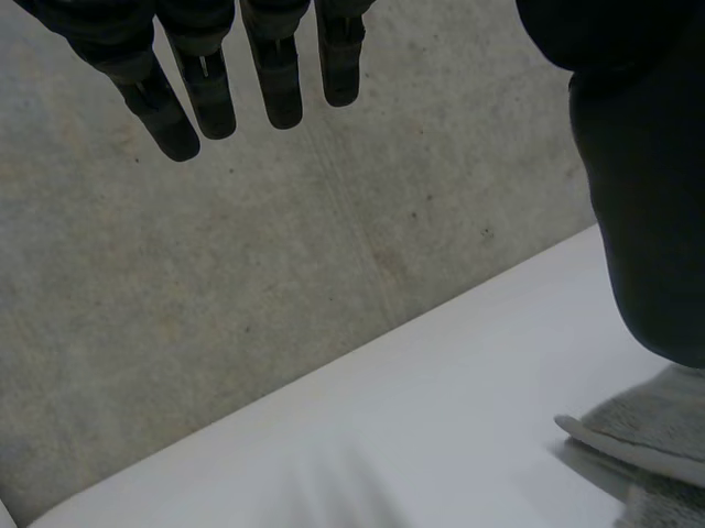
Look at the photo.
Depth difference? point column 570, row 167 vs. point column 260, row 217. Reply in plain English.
Taking point column 260, row 217 as the reference, point column 570, row 167 is farther away by 151 mm.
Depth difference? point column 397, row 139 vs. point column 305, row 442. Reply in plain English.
Taking point column 305, row 442 as the reference, point column 397, row 139 is farther away by 249 mm.
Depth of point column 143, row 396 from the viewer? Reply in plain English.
The range from the camera to point column 143, row 396 is 592 mm.
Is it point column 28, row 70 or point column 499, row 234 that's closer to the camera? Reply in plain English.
For point column 28, row 70 versus point column 499, row 234, closer to the camera is point column 28, row 70.
